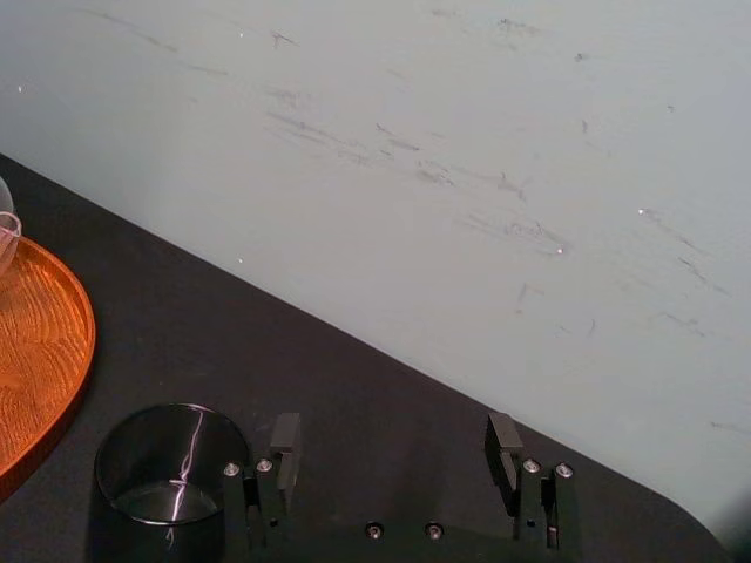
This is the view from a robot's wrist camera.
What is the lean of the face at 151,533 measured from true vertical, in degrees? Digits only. 1
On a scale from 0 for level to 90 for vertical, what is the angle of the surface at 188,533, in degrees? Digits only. 90
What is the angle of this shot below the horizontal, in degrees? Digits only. 25
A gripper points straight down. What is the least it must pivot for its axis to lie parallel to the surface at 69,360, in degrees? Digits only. 85
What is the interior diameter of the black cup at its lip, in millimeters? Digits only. 63
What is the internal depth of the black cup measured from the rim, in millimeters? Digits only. 56
